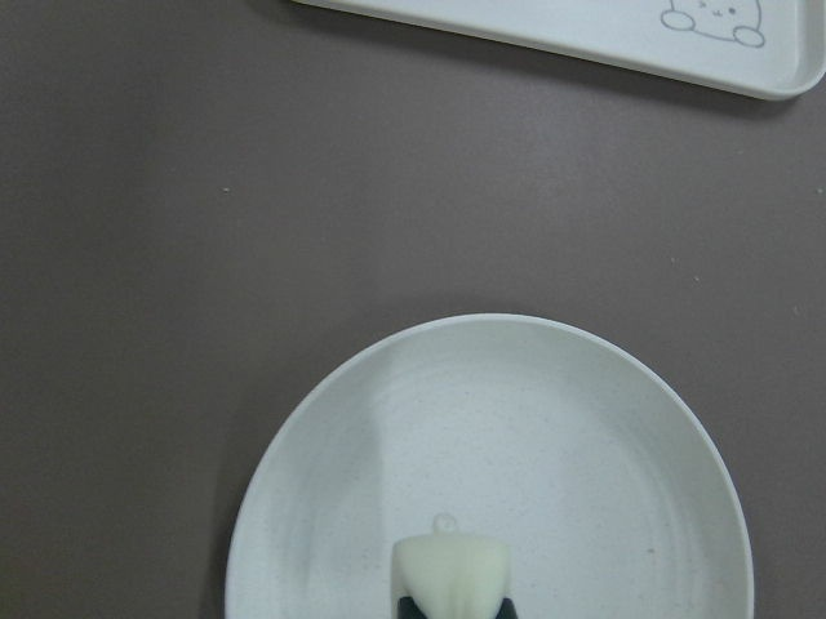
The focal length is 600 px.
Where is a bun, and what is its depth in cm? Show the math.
Location: (451, 578)
Edge pixels: (391, 567), (509, 567)
Size in pixels = 509 - 391 = 118 px
Real size: about 2.8 cm
Distance from the camera = focal length * real size / size in pixels = 600 * 2.8 / 118 = 14.2 cm
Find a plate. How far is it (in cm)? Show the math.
Location: (580, 437)
Edge pixels: (258, 466), (724, 466)
Size in pixels = 724 - 258 = 466 px
Real size: about 18.1 cm
Distance from the camera = focal length * real size / size in pixels = 600 * 18.1 / 466 = 23.3 cm
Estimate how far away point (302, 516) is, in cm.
22.7
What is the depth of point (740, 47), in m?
0.315
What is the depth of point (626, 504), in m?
0.247
